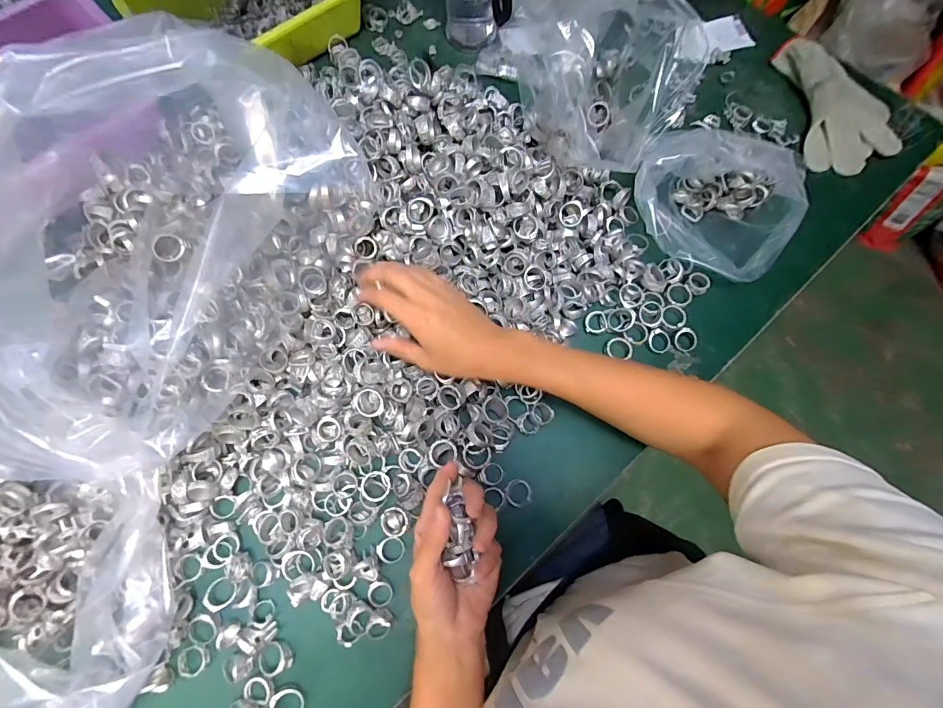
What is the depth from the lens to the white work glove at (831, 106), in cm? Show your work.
Edge pixels: (803, 38), (854, 175)
True size across the line of sight: about 18.3 cm
Apparent size = sqrt((854 - 803)^2 + (175 - 38)^2) = 146 px
Focal length: about 420 px
Depth = focal length * true size / apparent size = 420 * 18.3 / 146 = 52.6 cm
